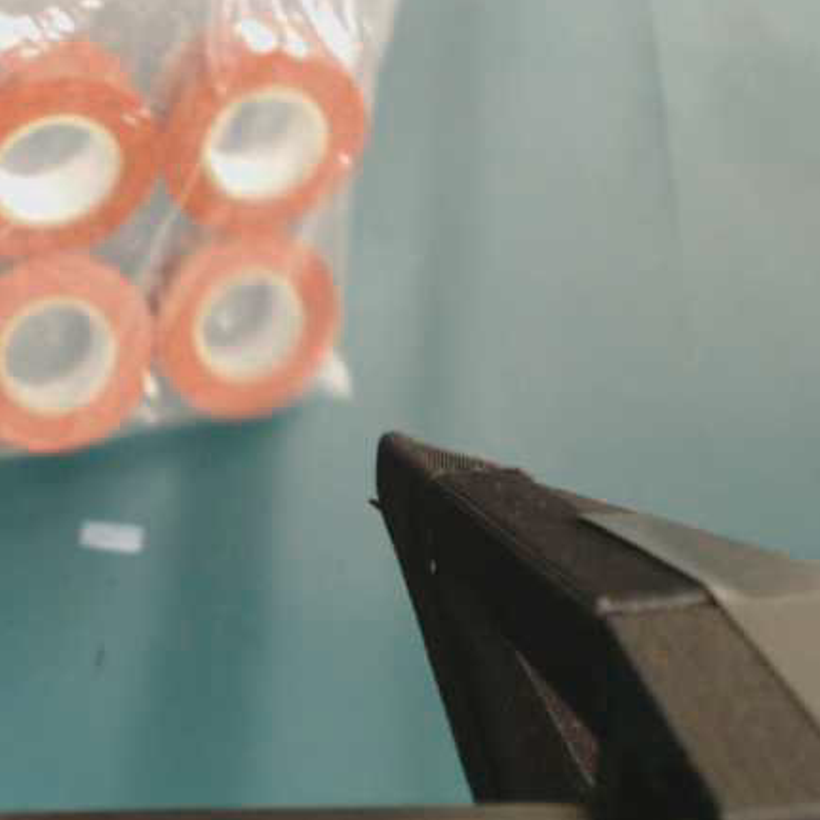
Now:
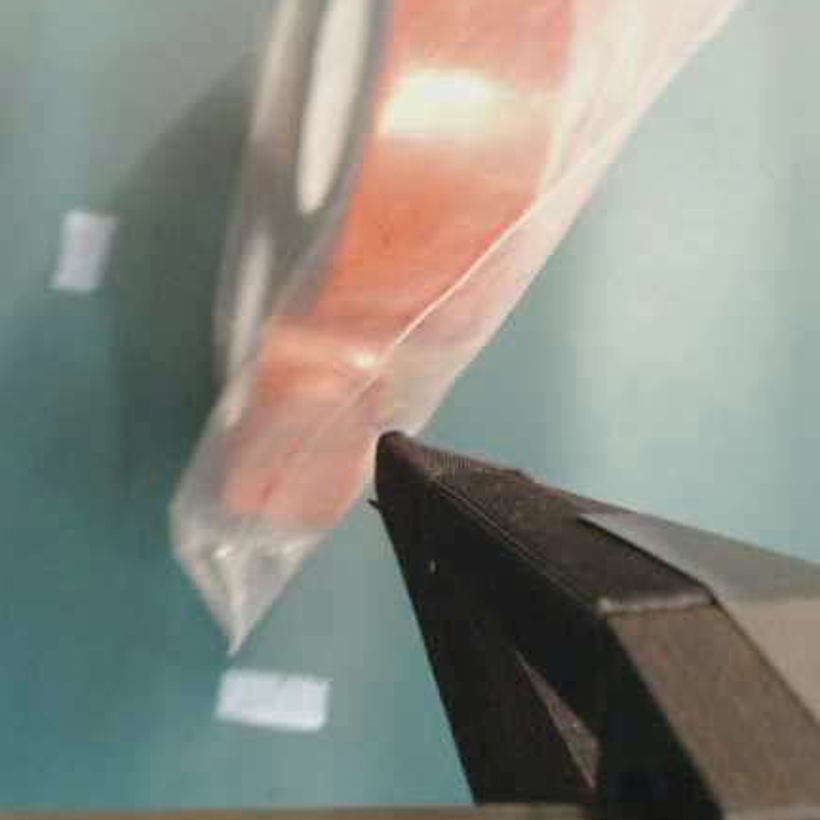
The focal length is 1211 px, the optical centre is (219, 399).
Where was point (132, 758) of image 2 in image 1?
[58, 563]
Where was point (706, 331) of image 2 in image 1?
[376, 355]
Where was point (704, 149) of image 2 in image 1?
[386, 256]
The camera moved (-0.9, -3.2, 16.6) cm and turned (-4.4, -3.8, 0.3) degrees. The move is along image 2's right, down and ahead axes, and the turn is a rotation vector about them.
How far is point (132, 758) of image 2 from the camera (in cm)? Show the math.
In image 1: (58, 563)
Lens distortion: small
With the camera's turn undone = (58, 563) rotated by (4.4, 3.8, -0.3) degrees = (141, 469)
Shift in y = 469 − 758 = -289 px
Pixels from centre = 469 − 399 = 70 px
Depth = (focal length × move down − pixels from centre × move ahead) ÷ shift = (1211 × (-3.2) − 70 × 16.6) ÷ (-289) = (-3875.2 − 1162) ÷ (-289) = -5037.2 ÷ (-289) = 17.4 cm
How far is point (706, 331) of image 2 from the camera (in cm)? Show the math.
In image 1: (376, 355)
Lens distortion: small
With the camera's turn undone = (376, 355) rotated by (4.4, 3.8, -0.3) degrees = (459, 259)
Shift in x = 459 − 706 = -247 px
Pixels from centre = 459 − 219 = 240 px
Depth = (focal length × move right − pixels from centre × move ahead) ÷ shift = (1211 × (-0.9) − 240 × 16.6) ÷ (-247) = (-1089.9 − 3984) ÷ (-247) = -5073.9 ÷ (-247) = 20.5 cm
